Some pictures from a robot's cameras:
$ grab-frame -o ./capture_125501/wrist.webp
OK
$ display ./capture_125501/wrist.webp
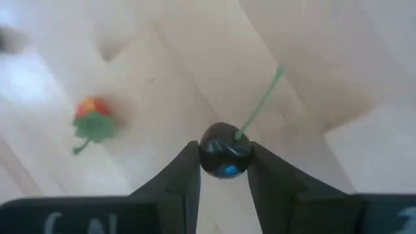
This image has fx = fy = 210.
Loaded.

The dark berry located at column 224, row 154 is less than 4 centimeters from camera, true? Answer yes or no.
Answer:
no
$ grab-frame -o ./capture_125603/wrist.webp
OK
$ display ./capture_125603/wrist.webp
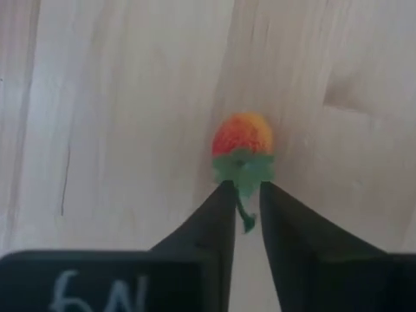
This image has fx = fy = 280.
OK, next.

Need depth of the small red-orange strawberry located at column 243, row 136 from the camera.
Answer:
In camera coordinates, the small red-orange strawberry located at column 243, row 136 has a depth of 11.3 centimeters.
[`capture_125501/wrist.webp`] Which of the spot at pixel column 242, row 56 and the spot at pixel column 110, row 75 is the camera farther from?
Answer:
Looking at the spot at pixel column 242, row 56 and the spot at pixel column 110, row 75, the one further back is the spot at pixel column 110, row 75.
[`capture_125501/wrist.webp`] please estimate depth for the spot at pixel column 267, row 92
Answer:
From the lens, the spot at pixel column 267, row 92 is about 11.9 centimeters away.
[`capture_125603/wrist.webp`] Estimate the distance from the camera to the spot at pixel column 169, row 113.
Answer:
The spot at pixel column 169, row 113 lies at roughly 12.6 centimeters from the camera.
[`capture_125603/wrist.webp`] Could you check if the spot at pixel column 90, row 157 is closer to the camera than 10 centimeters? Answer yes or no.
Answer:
no
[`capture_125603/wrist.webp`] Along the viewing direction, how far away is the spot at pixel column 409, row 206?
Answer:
Judging by eye, the spot at pixel column 409, row 206 is 11.1 centimeters from the camera.
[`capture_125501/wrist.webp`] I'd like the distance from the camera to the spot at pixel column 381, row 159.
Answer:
The spot at pixel column 381, row 159 appears at a camera distance of 11.3 centimeters.
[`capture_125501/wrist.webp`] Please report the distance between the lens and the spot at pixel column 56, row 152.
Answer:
Judging by eye, the spot at pixel column 56, row 152 is 17.5 centimeters from the camera.
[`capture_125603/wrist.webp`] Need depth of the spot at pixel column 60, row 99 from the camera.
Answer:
The spot at pixel column 60, row 99 has a depth from the camera of 13.5 centimeters.
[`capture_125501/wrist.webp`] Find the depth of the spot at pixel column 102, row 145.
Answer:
Seen from the camera, the spot at pixel column 102, row 145 lies at a depth of 16.1 centimeters.
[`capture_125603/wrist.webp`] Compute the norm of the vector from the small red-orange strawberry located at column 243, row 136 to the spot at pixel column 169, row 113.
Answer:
The real-world distance between the small red-orange strawberry located at column 243, row 136 and the spot at pixel column 169, row 113 is approximately 3.6 centimeters.
